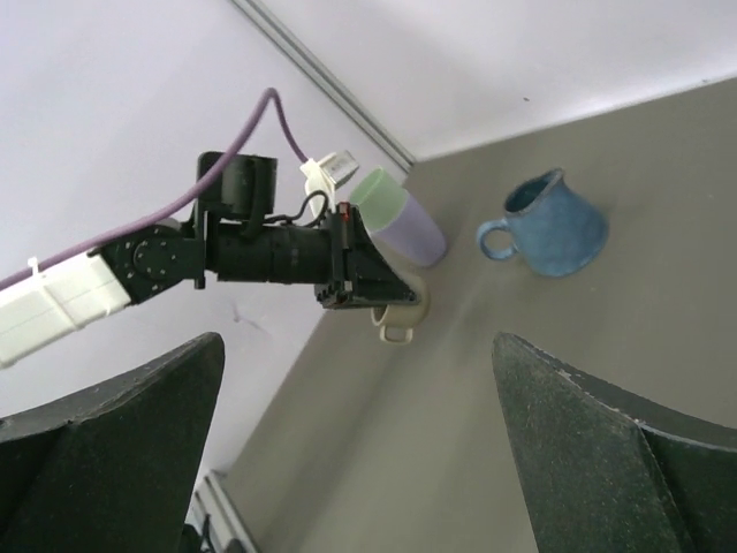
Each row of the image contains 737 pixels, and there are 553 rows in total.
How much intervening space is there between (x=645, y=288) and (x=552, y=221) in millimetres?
105

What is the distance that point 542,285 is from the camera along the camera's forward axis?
498mm

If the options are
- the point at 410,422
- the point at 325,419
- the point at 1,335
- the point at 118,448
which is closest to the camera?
the point at 118,448

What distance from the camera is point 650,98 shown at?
54.4 centimetres

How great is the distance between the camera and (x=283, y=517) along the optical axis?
59.2 cm

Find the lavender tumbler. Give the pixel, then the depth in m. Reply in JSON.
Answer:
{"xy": [413, 236], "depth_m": 0.635}

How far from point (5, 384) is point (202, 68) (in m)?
0.59

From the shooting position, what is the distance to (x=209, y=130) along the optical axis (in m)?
0.78

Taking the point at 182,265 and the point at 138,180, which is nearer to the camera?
the point at 182,265

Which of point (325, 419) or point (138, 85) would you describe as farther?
point (138, 85)

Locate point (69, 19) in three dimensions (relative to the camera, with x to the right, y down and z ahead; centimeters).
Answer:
(-44.9, -39.2, 67.0)

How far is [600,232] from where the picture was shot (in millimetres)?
466

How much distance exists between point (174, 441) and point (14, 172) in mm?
747

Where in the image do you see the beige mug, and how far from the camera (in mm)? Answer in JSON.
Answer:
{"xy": [405, 315], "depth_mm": 489}

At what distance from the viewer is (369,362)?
0.66 m

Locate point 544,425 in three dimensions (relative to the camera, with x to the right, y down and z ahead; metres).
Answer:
(0.042, 0.035, 0.108)

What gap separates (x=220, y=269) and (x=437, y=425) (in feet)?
0.92

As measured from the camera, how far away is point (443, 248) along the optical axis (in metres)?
0.67

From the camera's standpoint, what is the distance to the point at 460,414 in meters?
0.48
